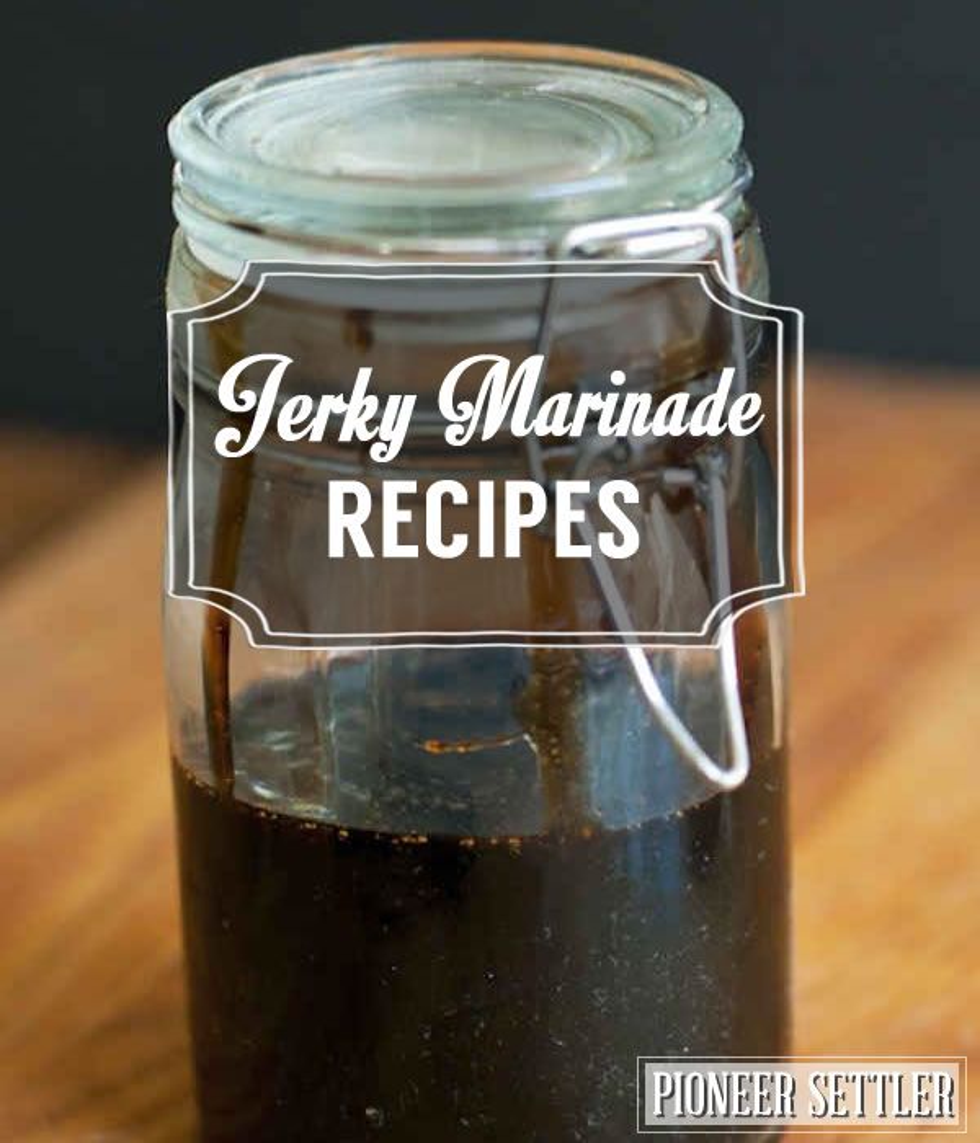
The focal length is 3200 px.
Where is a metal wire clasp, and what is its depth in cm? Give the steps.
Pixel: (701, 480)
Edge pixels: (642, 216), (711, 784)
Size in pixels = √((711 − 642)² + (784 − 216)²) = 572 px
Real size ≈ 9.6 cm
Distance = focal length × real size ÷ size in pixels = 3200 × 9.6 ÷ 572 = 53.7 cm
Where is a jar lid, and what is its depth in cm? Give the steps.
Pixel: (445, 146)
Edge pixels: (180, 160), (739, 131)
Size in pixels = √((739 − 180)² + (160 − 131)²) = 560 px
Real size ≈ 9.3 cm
Distance = focal length × real size ÷ size in pixels = 3200 × 9.3 ÷ 560 = 53.1 cm
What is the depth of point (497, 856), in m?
0.532
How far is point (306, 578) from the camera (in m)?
0.540
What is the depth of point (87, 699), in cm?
77.3
